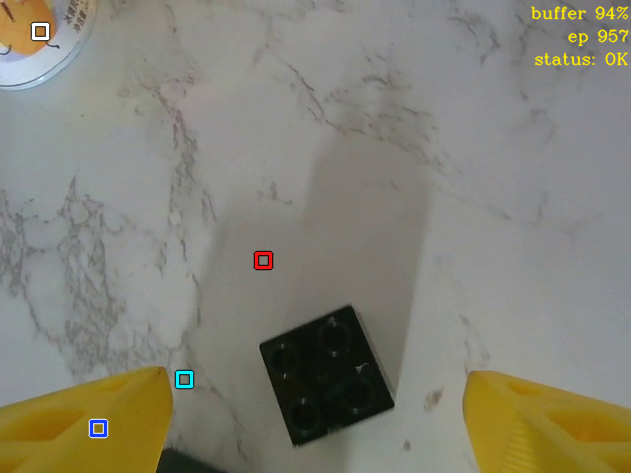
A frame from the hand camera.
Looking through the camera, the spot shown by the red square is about 15 centimetres away.
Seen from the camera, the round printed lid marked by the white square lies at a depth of 18 centimetres.
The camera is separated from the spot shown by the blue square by 6 centimetres.
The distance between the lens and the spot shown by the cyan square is 14 centimetres.
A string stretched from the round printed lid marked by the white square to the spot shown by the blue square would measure 20 centimetres.
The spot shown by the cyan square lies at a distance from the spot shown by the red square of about 5 centimetres.
